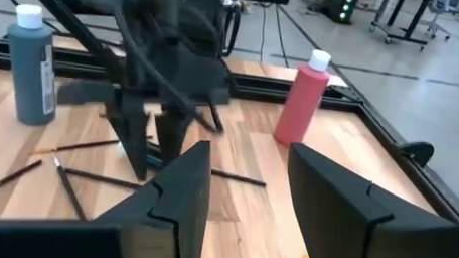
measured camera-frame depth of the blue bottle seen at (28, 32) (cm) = 39.5
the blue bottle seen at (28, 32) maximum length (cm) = 16.3
